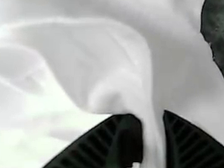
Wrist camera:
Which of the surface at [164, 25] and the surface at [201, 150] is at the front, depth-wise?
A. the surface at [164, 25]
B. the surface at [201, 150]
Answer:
B
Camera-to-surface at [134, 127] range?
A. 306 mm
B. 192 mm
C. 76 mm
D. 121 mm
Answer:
D
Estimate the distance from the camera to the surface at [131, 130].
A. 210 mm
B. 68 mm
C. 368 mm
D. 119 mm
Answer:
D
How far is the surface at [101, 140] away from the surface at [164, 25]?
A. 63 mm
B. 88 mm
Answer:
A
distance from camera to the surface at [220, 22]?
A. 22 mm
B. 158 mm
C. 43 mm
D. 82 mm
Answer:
B
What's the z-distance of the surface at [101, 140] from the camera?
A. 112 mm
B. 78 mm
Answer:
A
